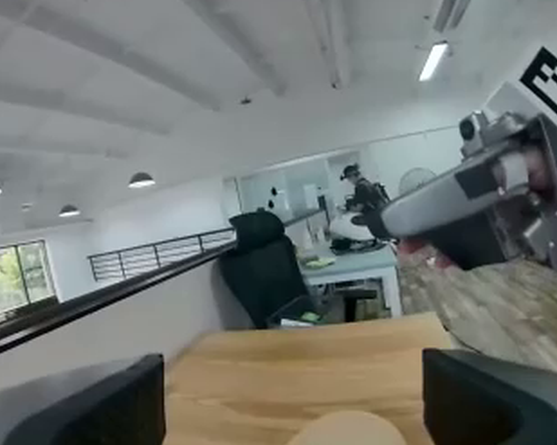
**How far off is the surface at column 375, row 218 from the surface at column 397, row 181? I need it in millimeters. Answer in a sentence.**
The surface at column 397, row 181 and the surface at column 375, row 218 sit about 5610 mm from each other.

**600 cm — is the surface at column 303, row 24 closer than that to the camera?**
yes

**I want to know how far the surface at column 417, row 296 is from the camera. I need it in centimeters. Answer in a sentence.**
From where the picture was taken, the surface at column 417, row 296 is about 263.4 cm away.

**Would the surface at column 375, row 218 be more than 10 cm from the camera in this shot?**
yes

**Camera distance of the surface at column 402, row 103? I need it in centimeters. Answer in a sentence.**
From the lens, the surface at column 402, row 103 is about 501.6 cm away.

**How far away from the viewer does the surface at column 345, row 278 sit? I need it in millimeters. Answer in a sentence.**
In this image, the depth of the surface at column 345, row 278 is roughly 1484 mm.

